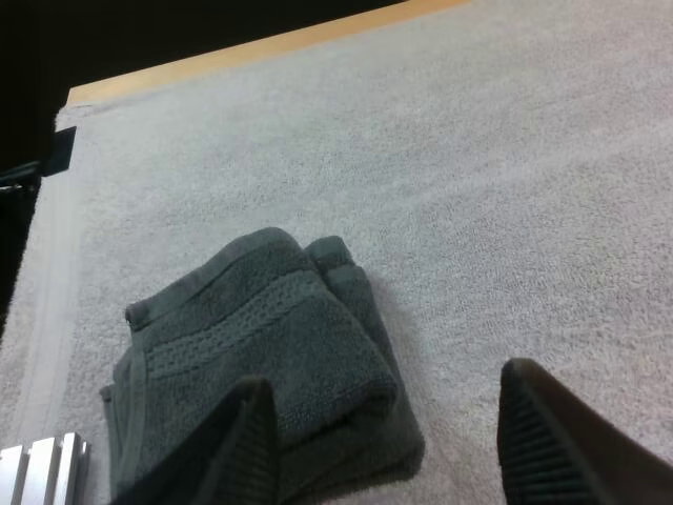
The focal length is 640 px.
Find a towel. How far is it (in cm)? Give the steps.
Location: (274, 310)
Edges: (105, 410), (385, 335)
Apparent size = √((385 − 105)² + (410 − 335)²) = 290 px
Actual size ≈ 17.3 cm
Distance from the camera = focal length × actual size / apparent size = 640 × 17.3 / 290 = 38.2 cm
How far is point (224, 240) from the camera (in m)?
0.47
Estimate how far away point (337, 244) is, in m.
0.40
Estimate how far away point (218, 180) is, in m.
0.52
